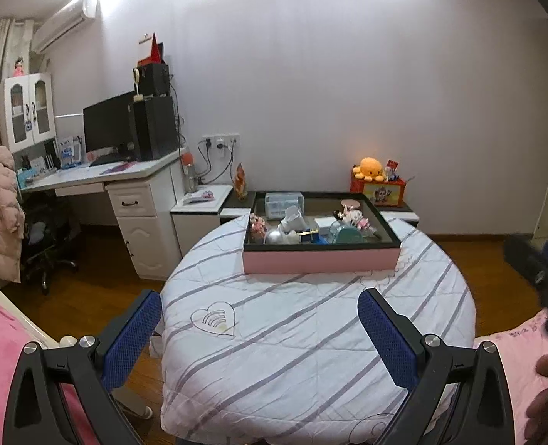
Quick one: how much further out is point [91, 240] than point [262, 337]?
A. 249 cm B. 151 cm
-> B
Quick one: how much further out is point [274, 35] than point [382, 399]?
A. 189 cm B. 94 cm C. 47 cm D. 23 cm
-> B
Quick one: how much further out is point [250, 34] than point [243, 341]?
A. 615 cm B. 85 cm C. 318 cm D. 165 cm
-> B
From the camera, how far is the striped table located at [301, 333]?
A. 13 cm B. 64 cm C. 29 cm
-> C
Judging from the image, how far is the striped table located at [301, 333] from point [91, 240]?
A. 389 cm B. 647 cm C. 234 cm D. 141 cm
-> C
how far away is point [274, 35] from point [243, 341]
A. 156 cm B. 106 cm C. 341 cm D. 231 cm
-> A
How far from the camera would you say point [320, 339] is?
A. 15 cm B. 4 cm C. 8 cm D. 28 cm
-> D
